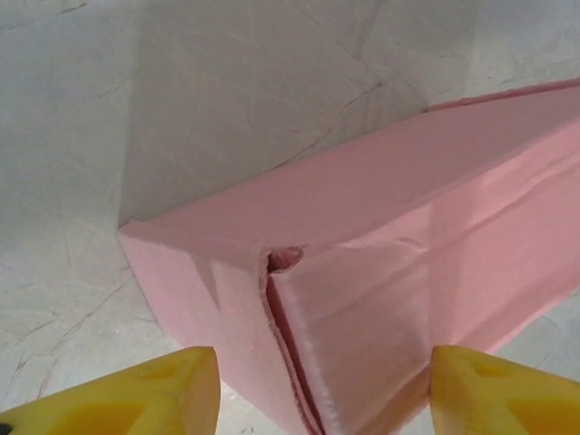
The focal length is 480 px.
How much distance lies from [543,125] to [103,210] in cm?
13.4

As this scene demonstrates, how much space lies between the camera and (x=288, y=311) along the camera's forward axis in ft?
0.257

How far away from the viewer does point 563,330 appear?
298 millimetres

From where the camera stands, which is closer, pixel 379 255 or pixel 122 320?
pixel 379 255

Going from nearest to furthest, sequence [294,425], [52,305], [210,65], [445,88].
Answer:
[294,425]
[52,305]
[210,65]
[445,88]

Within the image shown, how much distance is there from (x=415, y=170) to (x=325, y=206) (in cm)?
2.6

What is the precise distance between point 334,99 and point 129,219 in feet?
0.317

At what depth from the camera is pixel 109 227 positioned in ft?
0.525

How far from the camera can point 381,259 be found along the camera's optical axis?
86mm

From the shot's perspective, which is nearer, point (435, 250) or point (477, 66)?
point (435, 250)

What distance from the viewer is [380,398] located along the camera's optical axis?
0.087 m

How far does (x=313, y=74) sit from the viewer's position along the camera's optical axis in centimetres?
19.6

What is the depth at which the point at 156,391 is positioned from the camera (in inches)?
2.95

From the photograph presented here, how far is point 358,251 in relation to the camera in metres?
0.083

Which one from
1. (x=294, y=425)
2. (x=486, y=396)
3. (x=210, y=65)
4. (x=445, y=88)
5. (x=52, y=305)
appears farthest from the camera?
(x=445, y=88)

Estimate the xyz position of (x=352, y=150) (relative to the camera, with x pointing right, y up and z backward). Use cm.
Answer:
(2.3, 2.5, -17.8)

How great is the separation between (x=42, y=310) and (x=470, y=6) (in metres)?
0.239

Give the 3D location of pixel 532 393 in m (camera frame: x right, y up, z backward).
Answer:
(0.036, -0.026, -0.070)

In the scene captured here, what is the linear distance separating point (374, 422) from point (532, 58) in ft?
0.861

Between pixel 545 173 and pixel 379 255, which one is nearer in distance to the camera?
pixel 379 255

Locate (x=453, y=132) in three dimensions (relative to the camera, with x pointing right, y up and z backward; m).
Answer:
(0.052, 0.027, -0.149)

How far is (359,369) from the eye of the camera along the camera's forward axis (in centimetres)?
8.5

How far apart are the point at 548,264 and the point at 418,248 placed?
46 millimetres
